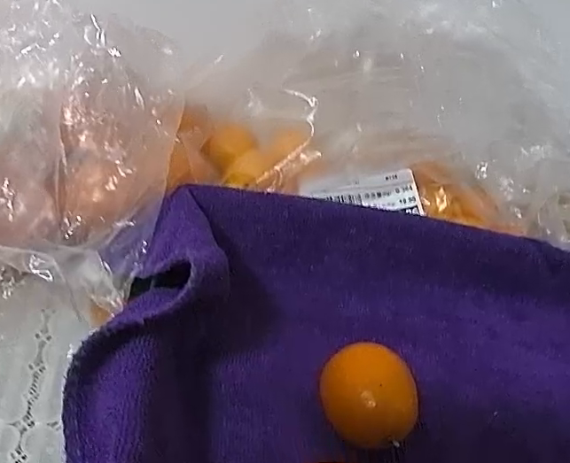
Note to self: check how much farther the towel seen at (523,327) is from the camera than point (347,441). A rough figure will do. 8cm
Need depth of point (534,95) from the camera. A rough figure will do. 29cm
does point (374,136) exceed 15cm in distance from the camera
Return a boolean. true
